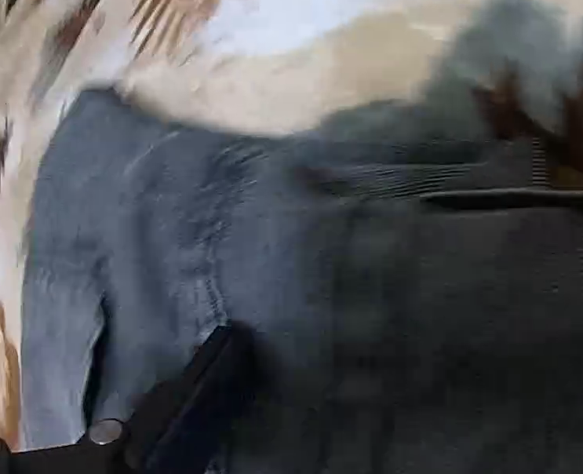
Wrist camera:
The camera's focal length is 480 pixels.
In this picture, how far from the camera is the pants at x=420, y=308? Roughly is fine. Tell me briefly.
About 10 centimetres from the camera.
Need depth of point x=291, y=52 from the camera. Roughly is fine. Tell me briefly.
Its depth is about 18 centimetres.
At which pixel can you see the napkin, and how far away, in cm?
The camera can't see the napkin from here.
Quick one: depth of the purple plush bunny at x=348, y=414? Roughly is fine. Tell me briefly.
I'd need a view that shows the purple plush bunny, and this one doesn't.
